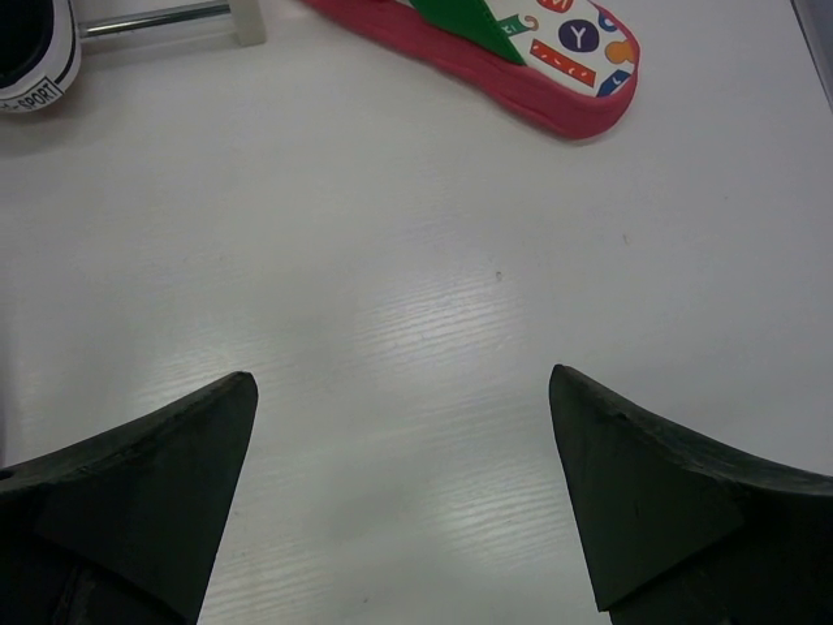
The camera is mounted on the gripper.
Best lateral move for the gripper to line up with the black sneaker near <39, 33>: left.
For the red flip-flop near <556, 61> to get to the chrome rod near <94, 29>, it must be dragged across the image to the left.
